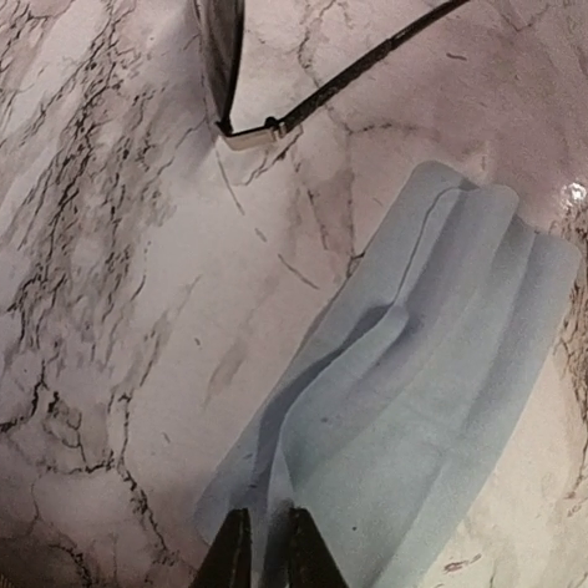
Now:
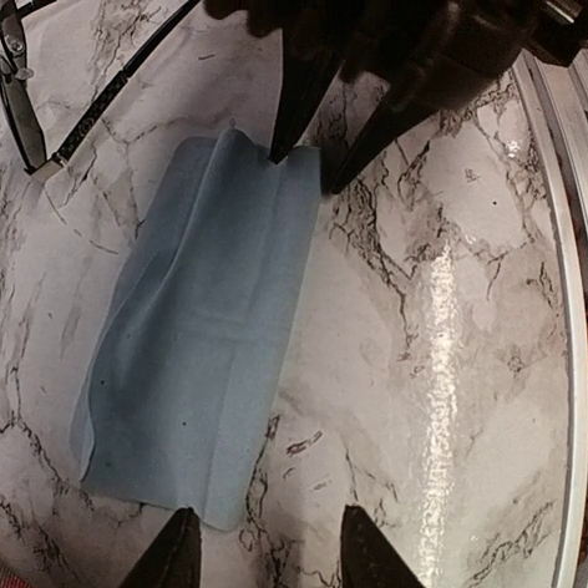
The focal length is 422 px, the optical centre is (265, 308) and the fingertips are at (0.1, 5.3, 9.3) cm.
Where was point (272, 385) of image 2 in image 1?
[466, 511]
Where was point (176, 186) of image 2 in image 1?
[410, 223]
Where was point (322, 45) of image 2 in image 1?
out of view
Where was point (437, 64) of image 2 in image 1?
out of view
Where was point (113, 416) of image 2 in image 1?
[266, 501]
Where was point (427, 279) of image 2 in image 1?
out of view
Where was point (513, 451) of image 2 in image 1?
out of view
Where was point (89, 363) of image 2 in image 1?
[246, 426]
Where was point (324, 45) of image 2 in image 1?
out of view
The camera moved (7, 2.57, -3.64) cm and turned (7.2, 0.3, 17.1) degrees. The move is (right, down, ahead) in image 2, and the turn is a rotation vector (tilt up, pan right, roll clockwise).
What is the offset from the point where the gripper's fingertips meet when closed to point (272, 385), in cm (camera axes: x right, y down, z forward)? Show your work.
Same point in image 1: (466, 511)
Lens distortion: too large to triangulate
Estimated depth ≈ 13.6 cm
Right of the camera = (x − centre x) × depth / focal length = (272 − 265) × 13.6 / 422 = 0.2 cm
Down from the camera = (y − centre y) × depth / focal length = (385 − 308) × 13.6 / 422 = 2.5 cm
From the fingertips = (right, down, depth) − fingertips = (0.2, 2.5, 13.6) − (0.1, 5.3, 9.3) = (0.1, -2.8, 4.3) cm
If I closed now, would that point be between the fingertips? no
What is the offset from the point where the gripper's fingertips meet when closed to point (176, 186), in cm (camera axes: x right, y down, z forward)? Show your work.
Same point in image 1: (410, 223)
Lens distortion: small
With the camera's turn undone = (410, 223) rotated by (-7.2, -0.3, -17.1) degrees = (381, 239)
Parallax in x = 381 − 176 = 205 px
Pixels from centre = 381 − 265 = 116 px
Depth = (focal length × move right − pixels from centre × move ahead) / parallax = (422 × 7 − 116 × (-3.64)) / 205 = (2954 − (-422.24)) / 205 = 3376.24 / 205 = 16.5 cm
Right of the camera ≈ -3.6 cm
Down from the camera ≈ -4.9 cm
From the fingertips = (right, down, depth) − fingertips = (-3.6, -4.9, 16.5) − (0.1, 5.3, 9.3) = (-3.7, -10.2, 7.2) cm
If I closed now, would that point be between the fingertips? no
